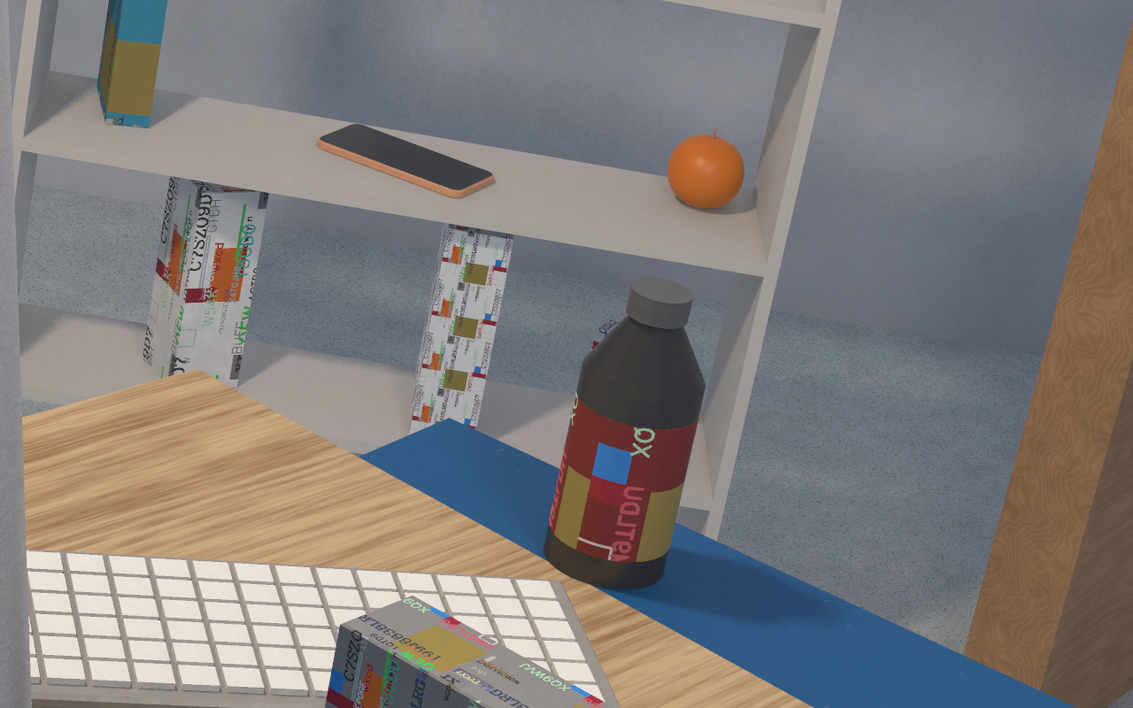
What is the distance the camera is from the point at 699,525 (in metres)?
3.123

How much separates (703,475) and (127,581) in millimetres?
1658

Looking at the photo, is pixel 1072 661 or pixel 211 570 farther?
pixel 1072 661

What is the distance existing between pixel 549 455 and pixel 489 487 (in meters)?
1.404

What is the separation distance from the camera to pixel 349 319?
3.921m

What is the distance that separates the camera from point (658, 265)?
13.705 feet

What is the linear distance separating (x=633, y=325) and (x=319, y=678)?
0.247 metres

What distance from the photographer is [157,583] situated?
1.487 meters

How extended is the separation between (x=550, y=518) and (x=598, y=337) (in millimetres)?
1536

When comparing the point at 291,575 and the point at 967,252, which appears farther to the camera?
the point at 967,252

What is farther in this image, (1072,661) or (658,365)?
(1072,661)

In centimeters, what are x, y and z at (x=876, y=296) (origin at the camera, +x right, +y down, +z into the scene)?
(38.9, -7.2, 419.9)

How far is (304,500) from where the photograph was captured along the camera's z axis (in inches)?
64.12

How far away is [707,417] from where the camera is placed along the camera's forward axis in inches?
125.64

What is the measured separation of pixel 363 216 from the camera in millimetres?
4144

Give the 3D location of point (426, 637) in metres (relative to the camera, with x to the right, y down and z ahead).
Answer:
(-0.048, 0.097, 1.143)

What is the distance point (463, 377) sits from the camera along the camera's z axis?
9.950 ft

